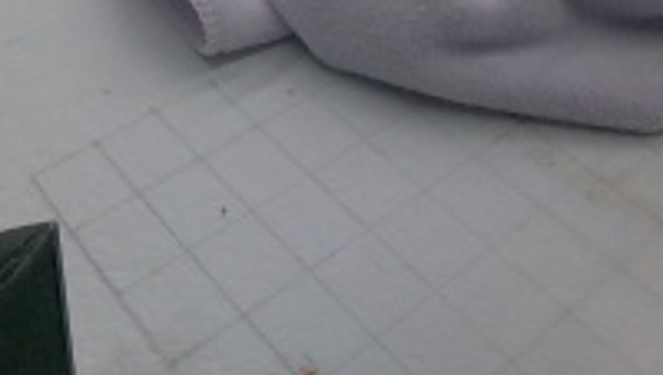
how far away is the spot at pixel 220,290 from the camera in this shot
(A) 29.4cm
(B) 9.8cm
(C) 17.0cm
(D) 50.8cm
(C) 17.0cm
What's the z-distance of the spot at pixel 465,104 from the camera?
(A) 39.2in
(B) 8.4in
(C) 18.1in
(B) 8.4in
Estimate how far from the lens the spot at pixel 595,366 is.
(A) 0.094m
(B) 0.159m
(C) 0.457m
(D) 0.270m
(B) 0.159m
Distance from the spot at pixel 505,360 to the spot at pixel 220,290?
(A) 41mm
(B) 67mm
(B) 67mm
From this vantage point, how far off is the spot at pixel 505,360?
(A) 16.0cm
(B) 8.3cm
(A) 16.0cm
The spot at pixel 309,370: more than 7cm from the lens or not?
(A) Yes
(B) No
(A) Yes
